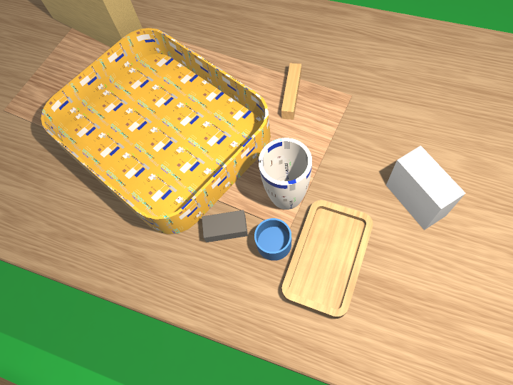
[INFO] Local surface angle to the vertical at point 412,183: 1 degree
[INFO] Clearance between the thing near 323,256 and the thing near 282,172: 12 mm
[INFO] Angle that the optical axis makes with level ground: 65 degrees
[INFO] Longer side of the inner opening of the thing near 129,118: 246 mm
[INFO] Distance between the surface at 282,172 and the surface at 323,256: 110 mm
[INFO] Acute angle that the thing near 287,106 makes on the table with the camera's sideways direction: 80 degrees
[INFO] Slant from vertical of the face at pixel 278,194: 3 degrees
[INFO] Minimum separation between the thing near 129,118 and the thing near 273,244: 69 mm
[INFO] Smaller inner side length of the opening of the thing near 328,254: 59 mm
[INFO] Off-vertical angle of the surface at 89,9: 0 degrees
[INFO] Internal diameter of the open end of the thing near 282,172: 48 mm
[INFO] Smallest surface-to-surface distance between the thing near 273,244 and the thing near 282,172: 18 mm
